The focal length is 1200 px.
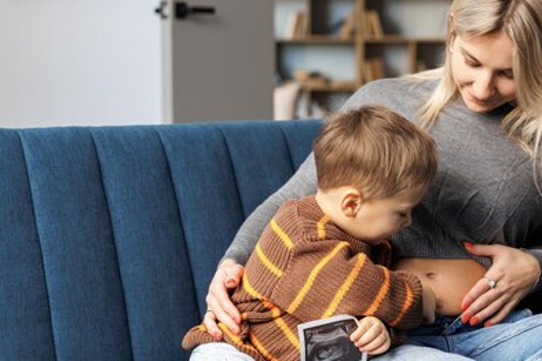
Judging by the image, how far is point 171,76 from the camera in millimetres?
4342

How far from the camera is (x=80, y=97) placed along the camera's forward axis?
499cm

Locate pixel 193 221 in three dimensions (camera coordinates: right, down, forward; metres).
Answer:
(-0.15, 0.08, 2.33)

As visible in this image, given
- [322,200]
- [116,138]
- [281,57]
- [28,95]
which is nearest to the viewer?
[322,200]

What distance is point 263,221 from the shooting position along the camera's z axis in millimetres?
2192

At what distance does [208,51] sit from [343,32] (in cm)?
413

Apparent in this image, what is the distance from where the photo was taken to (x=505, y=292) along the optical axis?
2.12 metres

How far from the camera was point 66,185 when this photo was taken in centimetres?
223

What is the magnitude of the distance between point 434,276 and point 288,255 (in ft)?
1.11

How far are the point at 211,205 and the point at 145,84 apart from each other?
2763 millimetres

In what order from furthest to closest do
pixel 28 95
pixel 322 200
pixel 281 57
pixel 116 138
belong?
pixel 281 57
pixel 28 95
pixel 116 138
pixel 322 200

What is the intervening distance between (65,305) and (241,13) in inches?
101

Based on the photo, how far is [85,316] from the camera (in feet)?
7.07

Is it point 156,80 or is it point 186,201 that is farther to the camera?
point 156,80

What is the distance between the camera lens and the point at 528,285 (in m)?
2.14

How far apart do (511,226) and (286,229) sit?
0.49 metres

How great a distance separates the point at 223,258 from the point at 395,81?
1.64ft

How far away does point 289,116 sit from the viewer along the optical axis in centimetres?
619

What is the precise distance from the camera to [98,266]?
2.20 m

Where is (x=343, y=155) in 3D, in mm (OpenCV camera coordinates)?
(115, -40, 1911)

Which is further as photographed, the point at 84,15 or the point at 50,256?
the point at 84,15

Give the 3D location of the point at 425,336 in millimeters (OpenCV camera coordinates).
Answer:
(271, 273, 2092)

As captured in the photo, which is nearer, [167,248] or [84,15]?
[167,248]
